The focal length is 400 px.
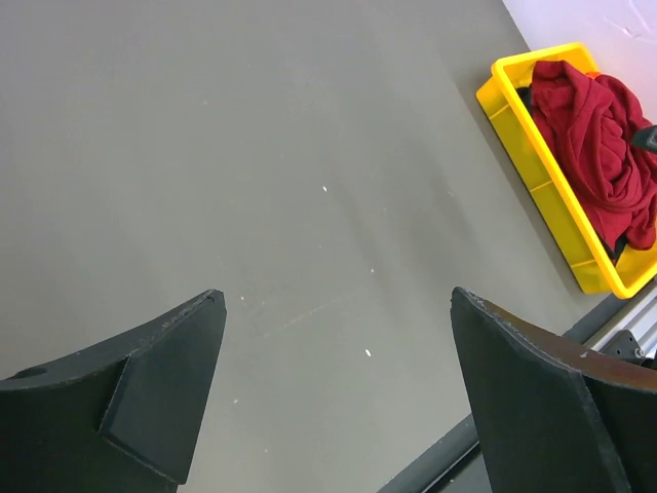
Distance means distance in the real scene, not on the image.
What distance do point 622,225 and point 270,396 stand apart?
0.537m

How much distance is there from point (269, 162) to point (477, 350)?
359 mm

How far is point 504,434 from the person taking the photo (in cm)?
10.1

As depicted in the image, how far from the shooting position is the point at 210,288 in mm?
375

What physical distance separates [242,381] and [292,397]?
0.050m

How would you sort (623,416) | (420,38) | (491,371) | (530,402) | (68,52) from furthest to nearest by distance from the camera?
(420,38) > (68,52) > (491,371) > (530,402) > (623,416)

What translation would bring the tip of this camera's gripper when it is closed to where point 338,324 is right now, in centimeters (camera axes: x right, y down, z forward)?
(0.4, 6.1, 26.8)

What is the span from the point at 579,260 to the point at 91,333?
1.987 feet

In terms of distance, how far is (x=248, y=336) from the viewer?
377mm

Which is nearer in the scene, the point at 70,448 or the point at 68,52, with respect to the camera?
the point at 70,448

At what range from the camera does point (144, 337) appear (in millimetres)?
97

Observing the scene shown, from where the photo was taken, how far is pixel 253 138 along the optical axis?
437 millimetres

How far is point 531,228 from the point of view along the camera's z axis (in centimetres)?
58.0

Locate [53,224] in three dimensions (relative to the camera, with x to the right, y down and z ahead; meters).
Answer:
(-0.238, -0.019, 0.337)

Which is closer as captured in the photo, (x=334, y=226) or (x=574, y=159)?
(x=334, y=226)

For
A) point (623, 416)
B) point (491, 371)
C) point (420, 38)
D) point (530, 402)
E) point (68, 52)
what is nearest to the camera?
point (623, 416)

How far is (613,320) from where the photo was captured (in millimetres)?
604

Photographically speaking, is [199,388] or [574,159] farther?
[574,159]

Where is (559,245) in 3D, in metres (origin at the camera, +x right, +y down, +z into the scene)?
(0.334, -0.002, 0.588)

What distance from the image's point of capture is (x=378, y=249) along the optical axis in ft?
1.519

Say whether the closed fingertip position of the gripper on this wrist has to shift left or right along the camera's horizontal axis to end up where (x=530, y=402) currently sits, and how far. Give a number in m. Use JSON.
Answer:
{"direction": "right", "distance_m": 0.042}

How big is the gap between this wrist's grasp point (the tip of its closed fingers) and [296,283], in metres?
0.265

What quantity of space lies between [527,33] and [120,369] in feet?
2.918

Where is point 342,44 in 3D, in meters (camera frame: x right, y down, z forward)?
(0.011, -0.270, 0.533)

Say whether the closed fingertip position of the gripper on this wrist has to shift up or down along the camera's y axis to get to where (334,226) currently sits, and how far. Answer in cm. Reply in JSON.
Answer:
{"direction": "up", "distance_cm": 4.2}

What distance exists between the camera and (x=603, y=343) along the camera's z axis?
566mm

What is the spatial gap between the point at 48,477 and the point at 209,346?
68 mm
